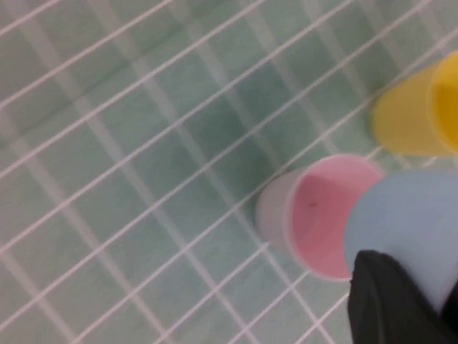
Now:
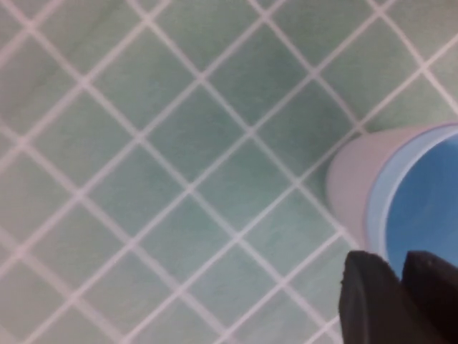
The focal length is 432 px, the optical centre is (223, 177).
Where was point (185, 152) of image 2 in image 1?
[151, 176]
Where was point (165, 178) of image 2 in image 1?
[132, 196]
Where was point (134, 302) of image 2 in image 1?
[89, 303]
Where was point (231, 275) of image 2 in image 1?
[177, 281]
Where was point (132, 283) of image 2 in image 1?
[89, 285]
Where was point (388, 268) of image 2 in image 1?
on the gripper
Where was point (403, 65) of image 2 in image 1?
[311, 133]
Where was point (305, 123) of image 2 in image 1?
[244, 165]
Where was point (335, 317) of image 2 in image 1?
[253, 320]
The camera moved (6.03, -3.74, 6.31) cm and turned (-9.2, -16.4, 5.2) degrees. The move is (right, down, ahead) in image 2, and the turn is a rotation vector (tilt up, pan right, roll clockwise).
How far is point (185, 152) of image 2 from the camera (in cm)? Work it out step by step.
In image 1: (151, 176)
Lens distortion: small
Corrected for the turn = (151, 176) rotated by (9.2, 16.4, -5.2) degrees = (273, 107)
Parallax in x = 273 − 185 = 88 px
Pixels from centre = 273 − 223 = 50 px
Depth = (focal length × move right − pixels from centre × move ahead) / parallax = (432 × 6.03 − 50 × 6.31) / 88 = (2604.96 − 315.5) / 88 = 2289.46 / 88 = 26.0 cm
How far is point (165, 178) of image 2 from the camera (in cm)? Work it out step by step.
In image 1: (132, 196)
Lens distortion: small
Corrected for the turn = (132, 196) rotated by (9.2, 16.4, -5.2) degrees = (256, 129)
Parallax in x = 256 − 165 = 91 px
Pixels from centre = 256 − 223 = 33 px
Depth = (focal length × move right − pixels from centre × move ahead) / parallax = (432 × 6.03 − 33 × 6.31) / 91 = (2604.96 − 208.23) / 91 = 2396.73 / 91 = 26.3 cm
